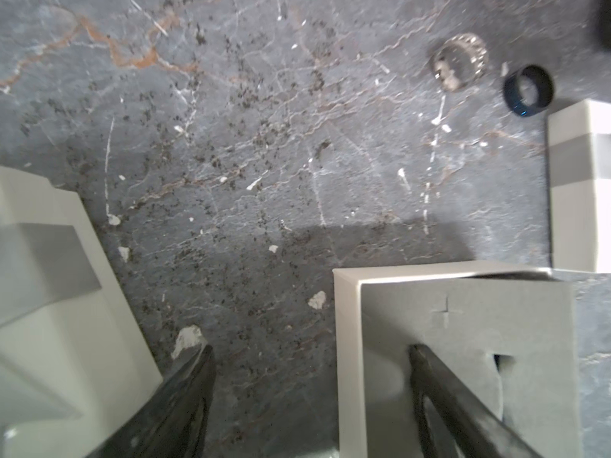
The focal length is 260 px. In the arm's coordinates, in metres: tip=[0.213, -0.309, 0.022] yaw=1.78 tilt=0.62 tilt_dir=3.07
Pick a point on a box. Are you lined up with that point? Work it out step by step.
Box: pixel (347, 356)
Going straight down, the gripper lands at: (308, 351)
Error right in the image ~ 0.011 m
Error up in the image ~ 0.003 m
Image right, in the arm's axes = (cos(yaw), sin(yaw)) = (cos(1.78), sin(1.78)) = (-0.208, 0.978)
Image up, in the arm's axes = (-sin(yaw), cos(yaw)) = (-0.978, -0.208)
Move = error right * image right + error up * image up = 0.011 * (-0.208, 0.978) + 0.003 * (-0.978, -0.208) = (-0.005, 0.010) m
Goal = tip + move = (0.213, -0.309) + (-0.005, 0.010) = (0.208, -0.299) m
Distance to move = sqrt((-0.005)**2 + 0.010**2) = 0.011 m
Lined up (within 0.02 m)? 0.011 < 0.02, so yes
